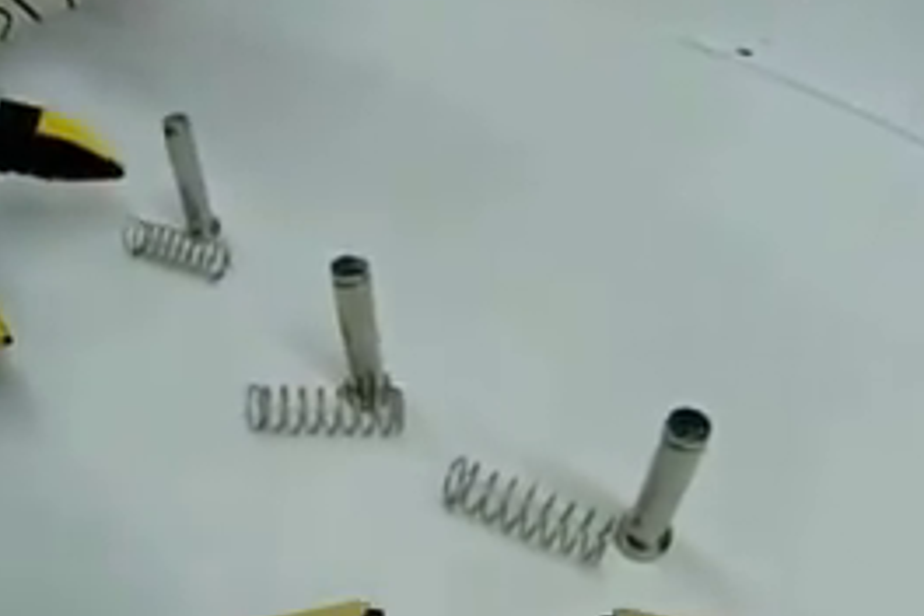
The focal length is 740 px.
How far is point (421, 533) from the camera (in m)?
0.21
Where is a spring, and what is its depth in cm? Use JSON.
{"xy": [533, 516], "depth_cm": 21.6}
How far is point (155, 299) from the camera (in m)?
0.28
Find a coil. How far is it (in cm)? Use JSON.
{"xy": [285, 411], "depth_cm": 24.2}
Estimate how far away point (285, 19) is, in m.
0.49
